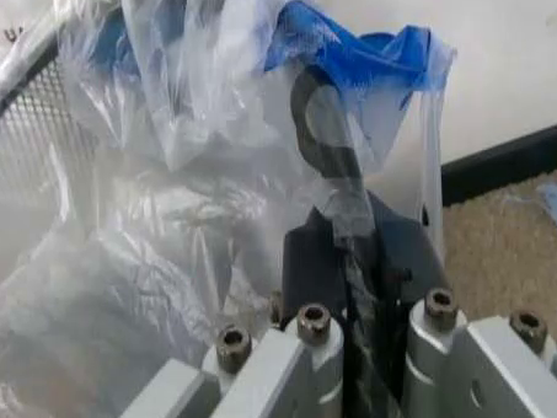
Estimate the distance between the camera and the surface at (x=476, y=167). Reply in plain English.
Around 45.7cm.
Say whether the surface at (x=87, y=84) sits closer to the lens than the surface at (x=450, y=374) does. Return a boolean.
false
I want to know how far the surface at (x=63, y=48) is from the camera. Reply in plain English.
16.6cm from the camera.
Pick the nearer of the surface at (x=513, y=221) and the surface at (x=91, y=148). Reply in plain English.
The surface at (x=91, y=148) is in front.
Tell me the distance from the viewpoint to the surface at (x=483, y=28). Reply in plain English.
It's 36.7cm away.
